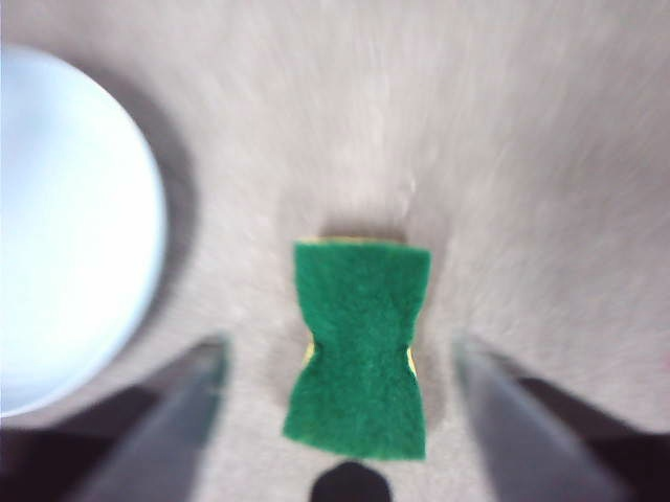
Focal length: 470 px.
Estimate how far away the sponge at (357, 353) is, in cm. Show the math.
Actual size ≈ 10.0 cm
Opposite edges: (353, 458), (363, 238)
Size in the image = √((363 - 353)² + (458 - 238)²) = 220 px
Distance = focal length × actual size / size in the image = 470 × 10.0 / 220 = 21.4 cm
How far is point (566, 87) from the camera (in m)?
0.254
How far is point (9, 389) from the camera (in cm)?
26.7
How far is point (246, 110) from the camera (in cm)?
27.4
